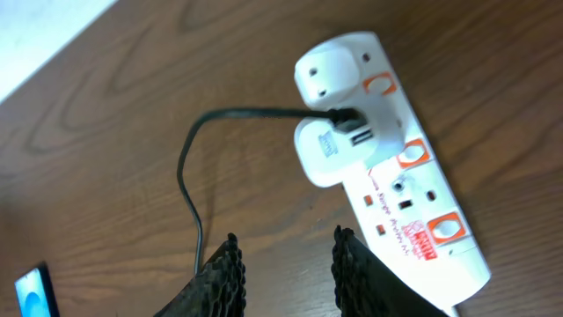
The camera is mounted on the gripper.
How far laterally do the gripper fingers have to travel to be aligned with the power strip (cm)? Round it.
9 right
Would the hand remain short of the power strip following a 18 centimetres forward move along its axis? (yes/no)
no
